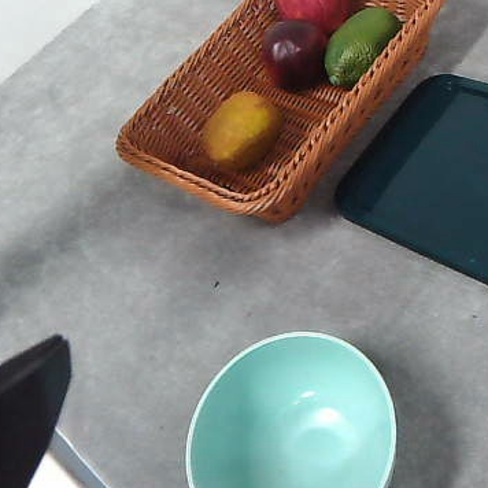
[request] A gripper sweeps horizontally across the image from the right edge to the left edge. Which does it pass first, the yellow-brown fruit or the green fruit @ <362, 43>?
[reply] The green fruit.
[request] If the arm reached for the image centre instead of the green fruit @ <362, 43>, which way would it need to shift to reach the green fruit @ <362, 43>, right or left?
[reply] Right.
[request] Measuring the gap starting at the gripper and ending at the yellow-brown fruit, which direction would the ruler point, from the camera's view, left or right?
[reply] Left.
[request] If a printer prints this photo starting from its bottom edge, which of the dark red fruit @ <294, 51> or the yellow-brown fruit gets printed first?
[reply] The yellow-brown fruit.
